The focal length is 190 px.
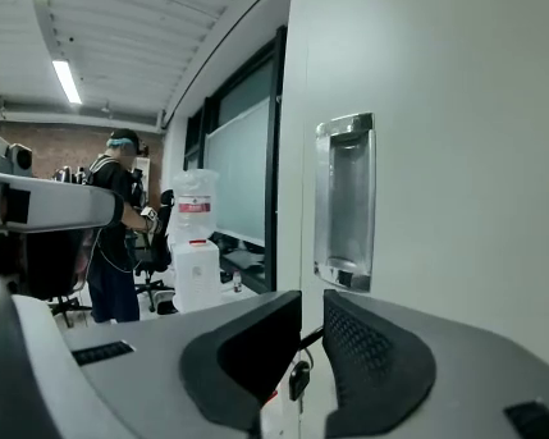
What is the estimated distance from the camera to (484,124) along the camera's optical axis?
47 mm

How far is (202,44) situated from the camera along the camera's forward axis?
1655mm

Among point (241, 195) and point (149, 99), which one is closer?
point (241, 195)

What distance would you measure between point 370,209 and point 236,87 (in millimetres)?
2543

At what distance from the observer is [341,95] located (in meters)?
0.10

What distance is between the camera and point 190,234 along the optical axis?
1236mm

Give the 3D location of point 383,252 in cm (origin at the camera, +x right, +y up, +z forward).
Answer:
(5.7, -1.9, 9.3)

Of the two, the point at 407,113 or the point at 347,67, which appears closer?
the point at 407,113

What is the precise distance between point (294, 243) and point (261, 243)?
1462 mm

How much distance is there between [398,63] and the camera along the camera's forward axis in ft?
0.23

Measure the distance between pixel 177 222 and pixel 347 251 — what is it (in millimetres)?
1304

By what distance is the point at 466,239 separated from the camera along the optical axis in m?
0.06

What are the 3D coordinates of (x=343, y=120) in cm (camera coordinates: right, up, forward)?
(4.1, 6.1, 10.4)

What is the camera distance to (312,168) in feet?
0.42

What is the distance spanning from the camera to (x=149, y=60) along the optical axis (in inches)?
71.93

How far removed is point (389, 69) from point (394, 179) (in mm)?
65

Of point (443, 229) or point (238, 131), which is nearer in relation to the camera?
point (443, 229)

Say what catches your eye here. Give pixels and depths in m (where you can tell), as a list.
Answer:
- standing person (115, 239)
- water jug (192, 206)
- white dispenser (195, 269): 1.206 m
